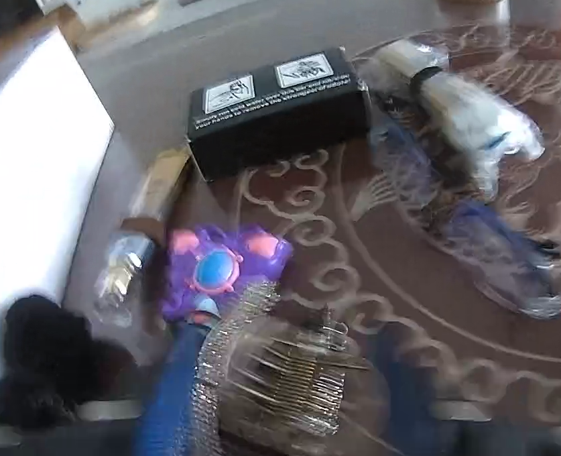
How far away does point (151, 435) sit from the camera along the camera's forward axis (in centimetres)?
7.3

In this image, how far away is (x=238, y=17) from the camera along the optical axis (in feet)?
1.373

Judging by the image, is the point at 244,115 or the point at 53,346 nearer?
the point at 53,346

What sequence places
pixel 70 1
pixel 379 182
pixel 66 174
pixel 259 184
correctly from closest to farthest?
pixel 379 182
pixel 259 184
pixel 66 174
pixel 70 1

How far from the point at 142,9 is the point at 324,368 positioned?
270.1 centimetres

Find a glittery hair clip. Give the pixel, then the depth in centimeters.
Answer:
(285,379), 11.3 centimeters

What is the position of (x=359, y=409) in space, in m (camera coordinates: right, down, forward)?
(0.029, 0.067, 0.141)

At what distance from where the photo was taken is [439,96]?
0.189 meters

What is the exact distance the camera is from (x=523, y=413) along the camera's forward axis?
4.72 inches

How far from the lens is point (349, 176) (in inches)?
8.54

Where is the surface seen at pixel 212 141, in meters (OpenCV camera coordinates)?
(-0.038, -0.048, 0.224)

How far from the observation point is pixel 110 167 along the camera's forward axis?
28.9cm

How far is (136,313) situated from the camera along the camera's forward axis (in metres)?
0.197

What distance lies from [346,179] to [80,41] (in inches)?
106.01

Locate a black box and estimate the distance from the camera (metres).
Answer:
(279,110), 0.215 metres

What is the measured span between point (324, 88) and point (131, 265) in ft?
0.450

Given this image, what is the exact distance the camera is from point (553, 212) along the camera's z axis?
0.549ft

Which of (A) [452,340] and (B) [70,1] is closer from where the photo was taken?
(A) [452,340]

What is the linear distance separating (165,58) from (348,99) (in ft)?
0.878
